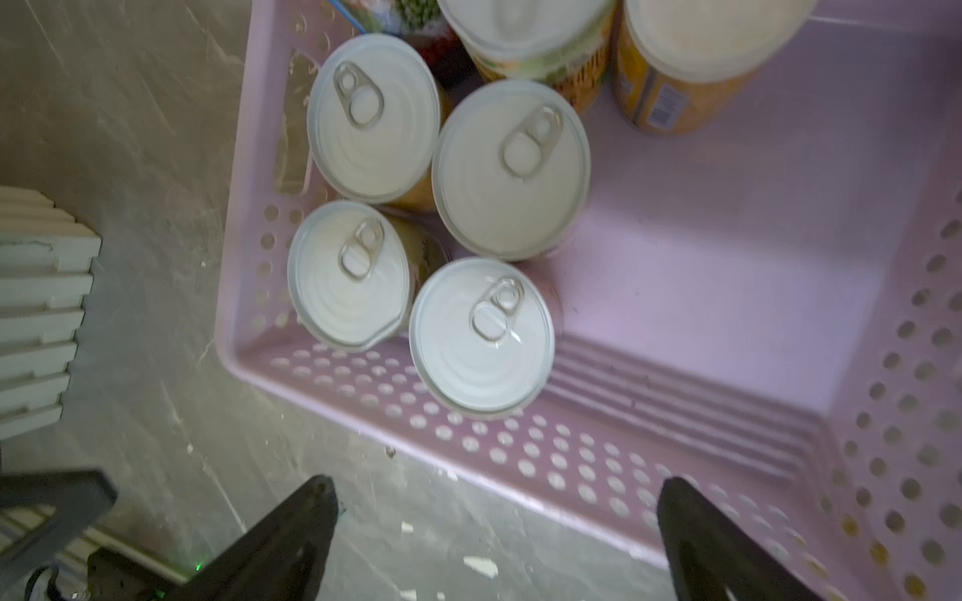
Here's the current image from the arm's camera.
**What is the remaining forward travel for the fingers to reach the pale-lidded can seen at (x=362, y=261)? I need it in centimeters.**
10.7 centimeters

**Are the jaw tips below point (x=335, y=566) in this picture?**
No

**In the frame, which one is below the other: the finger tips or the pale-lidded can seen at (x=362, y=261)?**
The finger tips

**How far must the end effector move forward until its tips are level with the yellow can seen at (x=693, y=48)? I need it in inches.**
3.5 inches

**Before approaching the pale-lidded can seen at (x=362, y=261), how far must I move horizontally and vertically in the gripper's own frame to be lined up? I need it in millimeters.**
Left: 69 millimeters and up: 25 millimeters

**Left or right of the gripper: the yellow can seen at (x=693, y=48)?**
Right

